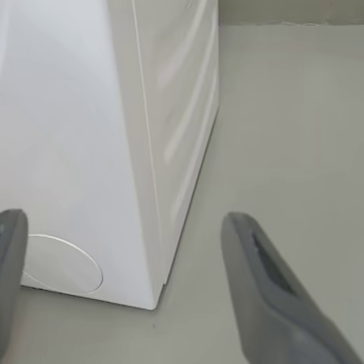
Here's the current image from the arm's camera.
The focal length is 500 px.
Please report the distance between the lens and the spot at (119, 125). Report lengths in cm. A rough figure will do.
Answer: about 37 cm
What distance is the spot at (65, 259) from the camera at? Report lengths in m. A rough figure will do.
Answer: about 0.50 m
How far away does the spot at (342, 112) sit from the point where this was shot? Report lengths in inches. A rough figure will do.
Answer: about 32 in
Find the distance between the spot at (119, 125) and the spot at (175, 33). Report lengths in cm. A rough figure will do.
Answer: about 16 cm
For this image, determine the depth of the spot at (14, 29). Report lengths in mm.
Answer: about 326 mm
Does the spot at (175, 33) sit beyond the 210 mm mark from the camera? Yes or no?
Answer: yes
